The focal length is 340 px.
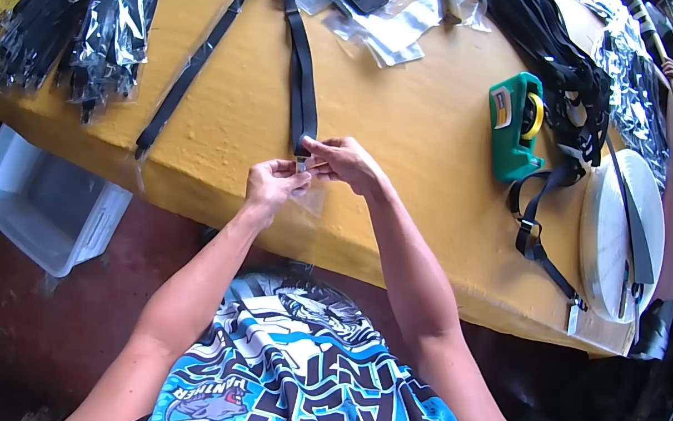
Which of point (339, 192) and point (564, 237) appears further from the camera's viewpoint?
point (564, 237)

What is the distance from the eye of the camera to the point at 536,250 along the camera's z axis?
0.641 metres

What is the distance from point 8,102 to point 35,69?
107mm

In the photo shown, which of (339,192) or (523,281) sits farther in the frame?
(523,281)

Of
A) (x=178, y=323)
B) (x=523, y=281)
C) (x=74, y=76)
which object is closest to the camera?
(x=178, y=323)

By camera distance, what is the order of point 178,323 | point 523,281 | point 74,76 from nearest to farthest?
point 178,323 → point 74,76 → point 523,281

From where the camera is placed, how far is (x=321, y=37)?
1.924 feet

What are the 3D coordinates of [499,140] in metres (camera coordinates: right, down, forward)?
(0.324, -0.131, 0.608)

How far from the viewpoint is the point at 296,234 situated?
1.928 feet

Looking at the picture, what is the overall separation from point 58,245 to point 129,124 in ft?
2.661

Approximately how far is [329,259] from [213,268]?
26.8 cm

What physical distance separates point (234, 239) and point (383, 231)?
190 millimetres

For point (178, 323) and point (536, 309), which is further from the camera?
point (536, 309)

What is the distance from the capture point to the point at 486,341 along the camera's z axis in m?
1.650

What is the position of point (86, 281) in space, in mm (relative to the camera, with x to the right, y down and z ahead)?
(-998, 302, 1099)

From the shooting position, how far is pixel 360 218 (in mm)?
580

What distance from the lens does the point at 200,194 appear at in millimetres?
559

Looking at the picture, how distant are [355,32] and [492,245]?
0.485 metres

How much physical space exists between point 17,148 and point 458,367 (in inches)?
56.57

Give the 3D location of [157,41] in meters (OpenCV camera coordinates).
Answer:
(-0.320, -0.322, 0.521)

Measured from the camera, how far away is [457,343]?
35.3cm

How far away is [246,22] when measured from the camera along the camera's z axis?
1.832 ft

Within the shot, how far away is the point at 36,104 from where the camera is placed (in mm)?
454
